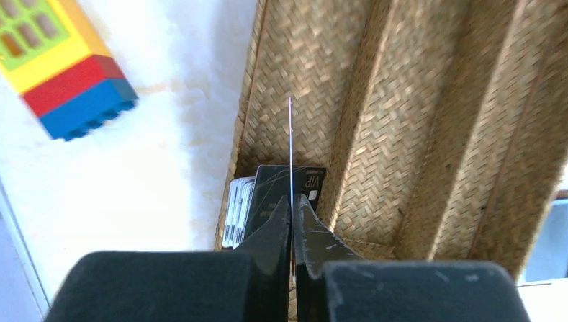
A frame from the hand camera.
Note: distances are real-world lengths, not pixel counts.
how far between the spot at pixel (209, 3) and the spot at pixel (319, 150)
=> 15.2 centimeters
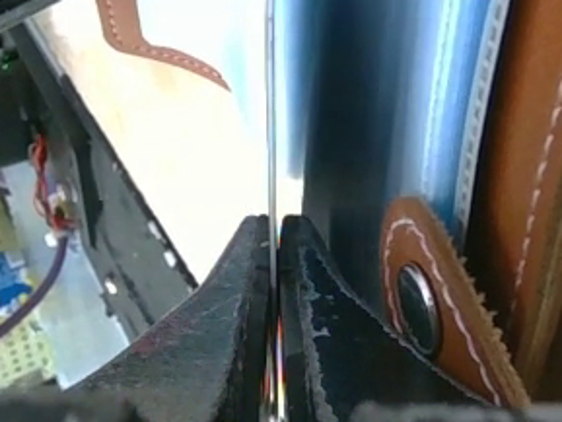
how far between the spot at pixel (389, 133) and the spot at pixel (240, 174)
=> 12.9 centimeters
